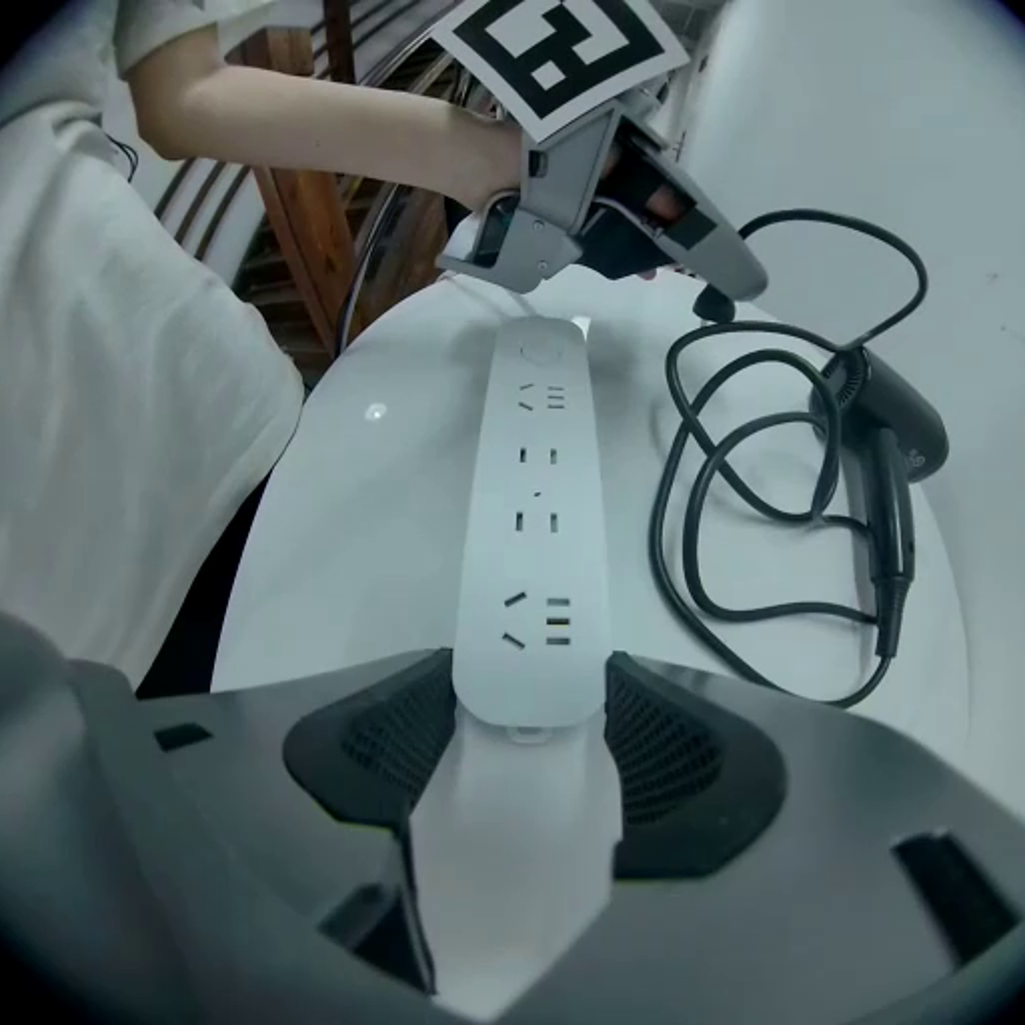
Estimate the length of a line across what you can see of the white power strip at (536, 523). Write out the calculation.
True span ≈ 4.7 cm
Edges: (469, 516), (603, 530)
Span in the image = √((603 - 469)² + (530 - 516)²) = 135 px
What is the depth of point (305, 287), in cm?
72.2
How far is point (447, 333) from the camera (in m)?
0.22
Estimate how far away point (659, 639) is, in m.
0.12
